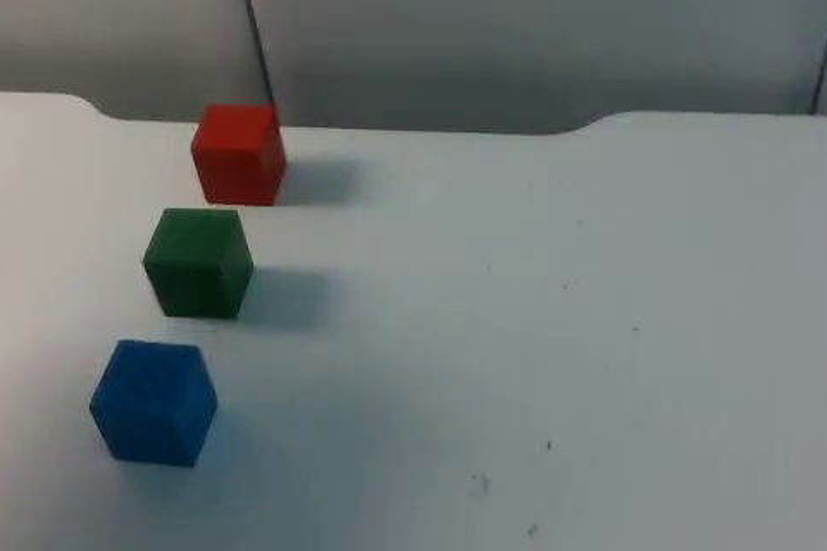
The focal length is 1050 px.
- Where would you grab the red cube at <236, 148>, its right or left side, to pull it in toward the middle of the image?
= right
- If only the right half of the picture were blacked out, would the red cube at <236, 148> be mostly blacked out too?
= no
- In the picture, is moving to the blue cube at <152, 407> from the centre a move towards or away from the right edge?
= away from
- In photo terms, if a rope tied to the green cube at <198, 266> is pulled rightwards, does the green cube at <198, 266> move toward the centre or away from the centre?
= toward the centre
